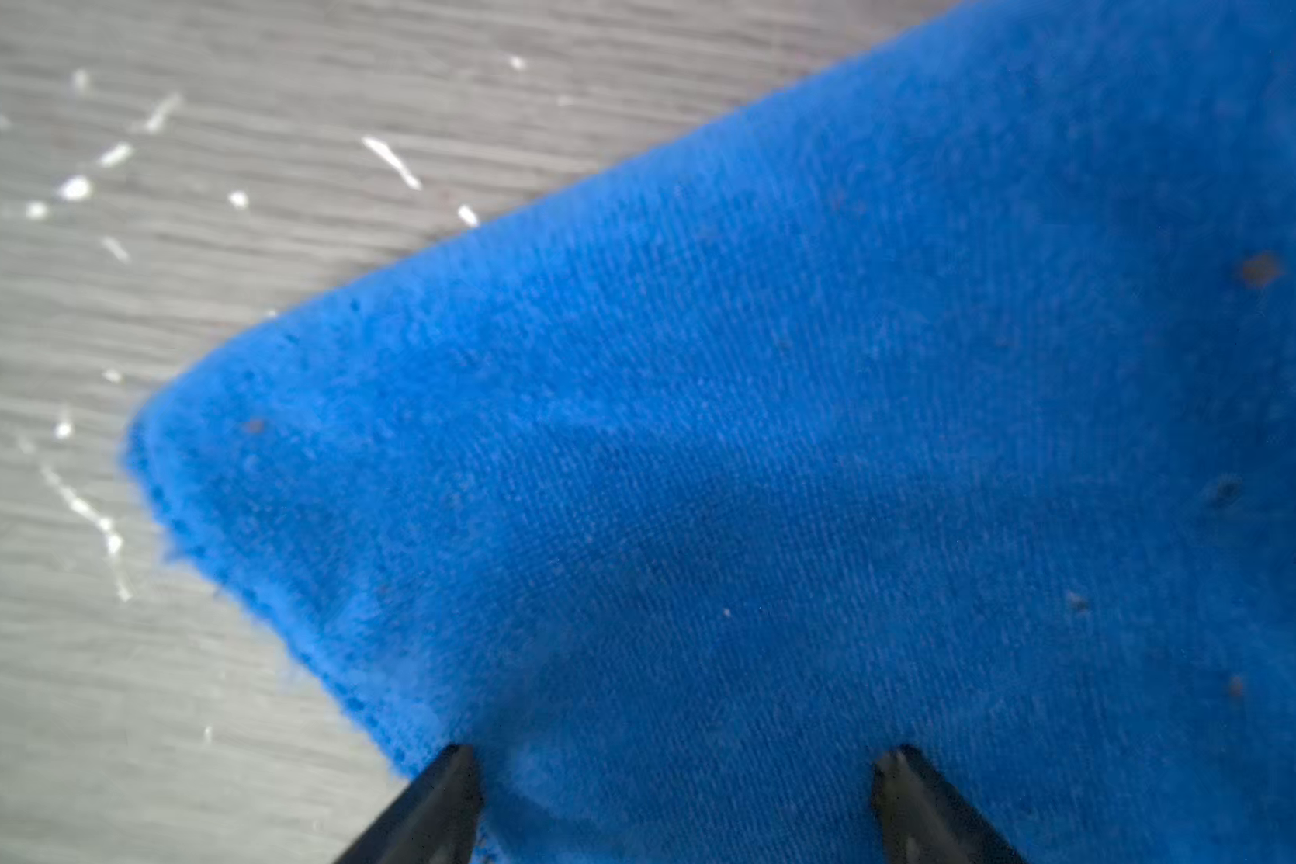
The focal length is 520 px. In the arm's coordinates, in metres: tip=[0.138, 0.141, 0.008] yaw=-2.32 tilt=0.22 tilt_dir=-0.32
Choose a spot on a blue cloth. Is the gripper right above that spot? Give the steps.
Blue cloth: at (874, 432)
Spot straight below the gripper: (702, 767)
Offset right in the picture ≈ 0.025 m
Offset up in the picture ≈ 0.059 m
Picture right, in the arm's axes = (cos(yaw), sin(yaw)) = (cos(-2.32), sin(-2.32)) = (-0.681, -0.732)
Picture up, in the arm's axes = (-sin(yaw), cos(yaw)) = (0.732, -0.681)
Move = offset right × picture right + offset up × picture up = 0.025 × (-0.681, -0.732) + 0.059 × (0.732, -0.681) = (0.026, -0.058) m
Target = tip + move = (0.138, 0.141) + (0.026, -0.058) = (0.164, 0.083) m
Length of the move = √(0.026² + (-0.058)²) = 0.064 m
Lined up (within 0.02 m)? 0.064 ≥ 0.02, so no
